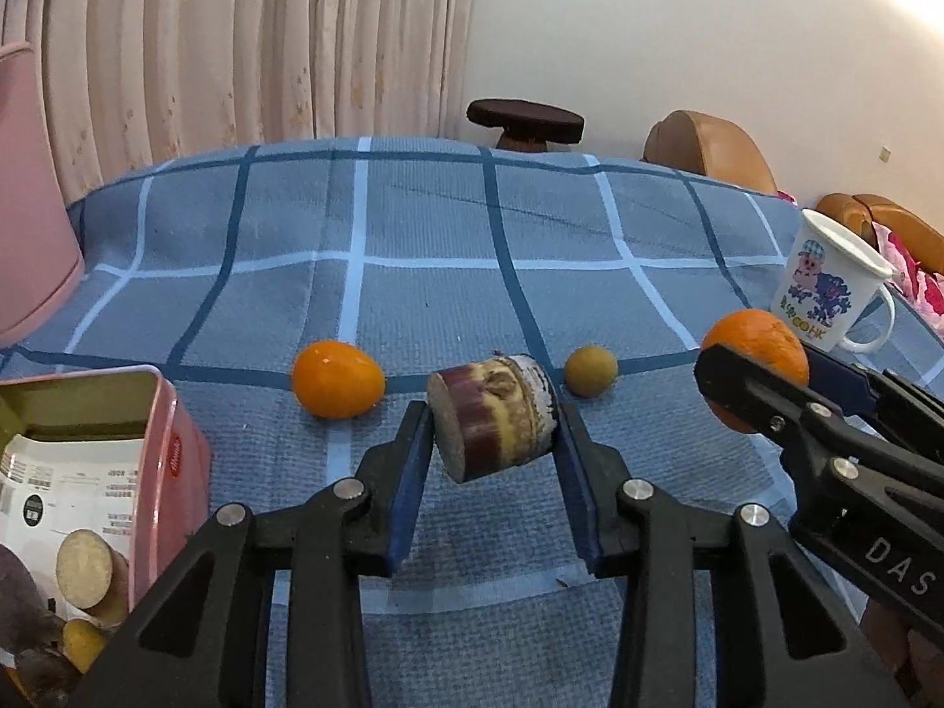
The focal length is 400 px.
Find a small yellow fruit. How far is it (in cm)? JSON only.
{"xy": [591, 370], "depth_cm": 19.3}
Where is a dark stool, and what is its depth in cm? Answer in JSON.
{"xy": [529, 126], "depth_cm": 182.4}
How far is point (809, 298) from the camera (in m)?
0.242
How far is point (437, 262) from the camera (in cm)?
27.5
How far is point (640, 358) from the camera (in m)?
0.226
